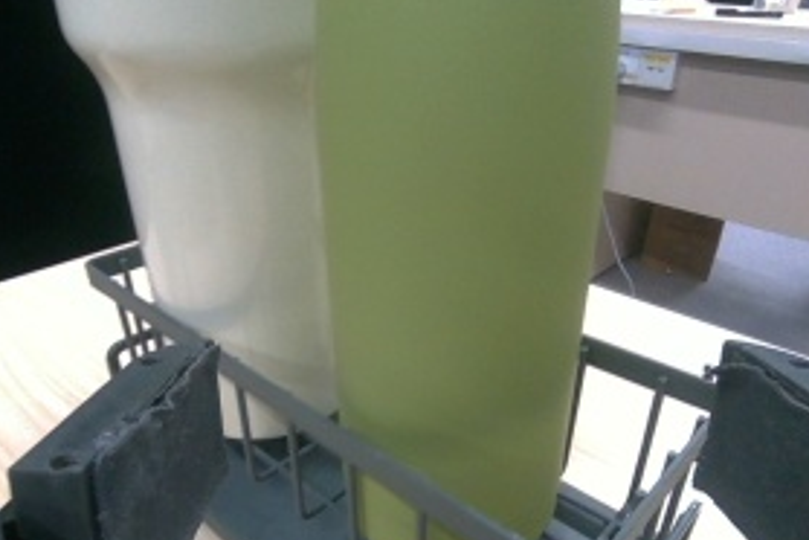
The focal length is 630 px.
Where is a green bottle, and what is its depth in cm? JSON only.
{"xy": [468, 62], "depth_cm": 11.7}
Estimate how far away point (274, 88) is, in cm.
18.0
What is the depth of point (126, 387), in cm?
8.1
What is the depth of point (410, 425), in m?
0.16
